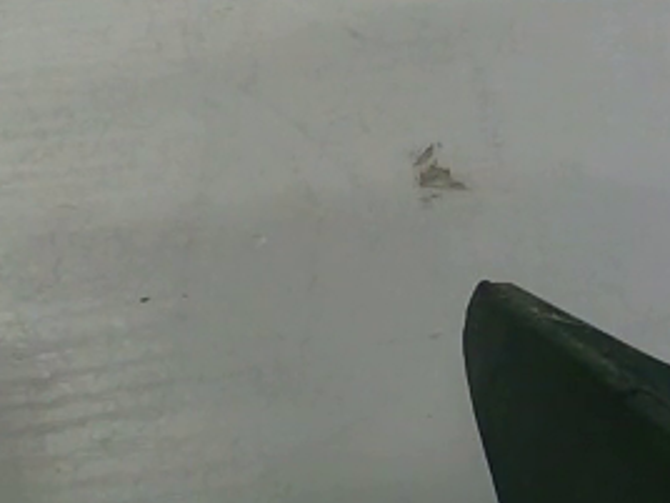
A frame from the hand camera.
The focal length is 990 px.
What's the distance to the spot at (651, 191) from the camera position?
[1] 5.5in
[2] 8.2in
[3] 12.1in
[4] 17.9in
2
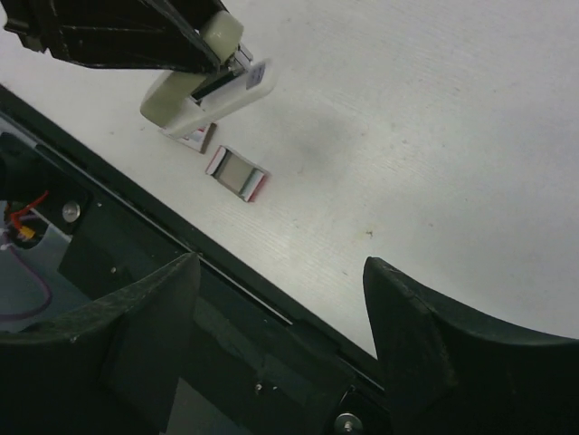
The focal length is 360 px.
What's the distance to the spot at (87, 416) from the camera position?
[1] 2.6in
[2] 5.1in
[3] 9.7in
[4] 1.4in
1
